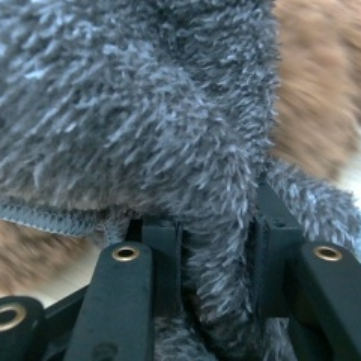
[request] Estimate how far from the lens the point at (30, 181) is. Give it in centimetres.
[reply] ~6.9 centimetres.
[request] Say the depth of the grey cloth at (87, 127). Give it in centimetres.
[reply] ~6.7 centimetres.
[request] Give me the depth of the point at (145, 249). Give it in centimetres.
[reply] ~7.2 centimetres.
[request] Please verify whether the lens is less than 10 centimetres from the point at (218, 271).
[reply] Yes.
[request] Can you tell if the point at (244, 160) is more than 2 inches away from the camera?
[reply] Yes.
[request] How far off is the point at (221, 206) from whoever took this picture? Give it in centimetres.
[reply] ~7.8 centimetres.
